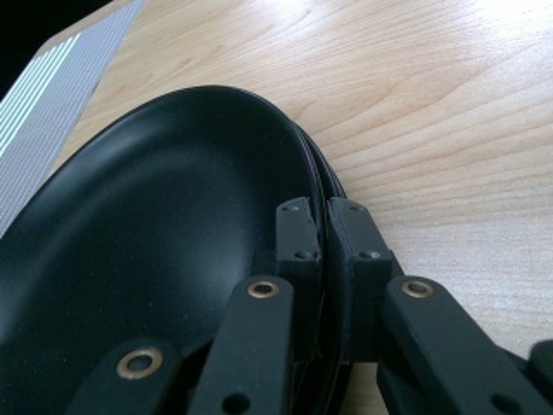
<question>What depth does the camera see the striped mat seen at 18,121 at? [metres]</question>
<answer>0.512 metres</answer>
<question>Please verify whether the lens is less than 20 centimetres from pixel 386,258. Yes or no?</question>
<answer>yes</answer>
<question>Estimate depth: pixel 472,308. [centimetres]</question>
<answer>12.2 centimetres</answer>
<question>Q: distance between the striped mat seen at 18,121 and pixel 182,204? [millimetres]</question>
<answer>451 millimetres</answer>
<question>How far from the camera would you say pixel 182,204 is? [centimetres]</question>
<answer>19.4 centimetres</answer>
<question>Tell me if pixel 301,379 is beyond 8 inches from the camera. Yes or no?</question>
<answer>no</answer>
